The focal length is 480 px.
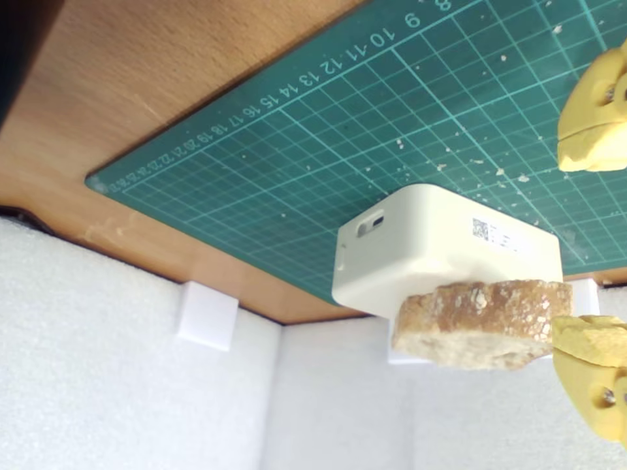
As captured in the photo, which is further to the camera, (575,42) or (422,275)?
(422,275)

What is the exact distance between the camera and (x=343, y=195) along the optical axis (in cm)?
34.8

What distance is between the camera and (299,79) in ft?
0.827

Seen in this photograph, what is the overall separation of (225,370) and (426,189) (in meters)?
0.390

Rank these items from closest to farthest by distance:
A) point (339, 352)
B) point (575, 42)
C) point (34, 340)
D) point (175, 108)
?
point (575, 42), point (175, 108), point (34, 340), point (339, 352)

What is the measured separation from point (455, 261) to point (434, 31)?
0.464 feet

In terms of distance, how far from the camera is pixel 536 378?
43.3 cm

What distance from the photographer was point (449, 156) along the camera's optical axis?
0.294m

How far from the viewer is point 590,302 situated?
1.327 feet

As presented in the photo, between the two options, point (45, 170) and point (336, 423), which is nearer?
point (45, 170)

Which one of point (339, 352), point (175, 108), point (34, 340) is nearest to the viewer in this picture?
point (175, 108)

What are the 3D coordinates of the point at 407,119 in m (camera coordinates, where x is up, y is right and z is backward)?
(0.063, 0.051, -0.269)

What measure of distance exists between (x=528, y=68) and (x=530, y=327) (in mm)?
131

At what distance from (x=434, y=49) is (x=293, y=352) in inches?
19.65

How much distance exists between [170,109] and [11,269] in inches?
10.69

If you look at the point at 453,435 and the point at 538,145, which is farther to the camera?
the point at 453,435

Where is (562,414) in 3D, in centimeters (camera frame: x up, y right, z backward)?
(-15.0, 20.7, -41.0)

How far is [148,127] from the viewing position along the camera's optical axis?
1.018 feet

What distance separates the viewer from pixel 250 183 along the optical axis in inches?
13.84

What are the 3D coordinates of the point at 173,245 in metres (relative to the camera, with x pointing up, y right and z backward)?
(-0.011, -0.142, -0.484)

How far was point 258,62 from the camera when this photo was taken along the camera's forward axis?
24.9 centimetres

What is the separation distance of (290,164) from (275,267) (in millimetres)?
188

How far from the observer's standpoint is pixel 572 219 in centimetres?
33.8
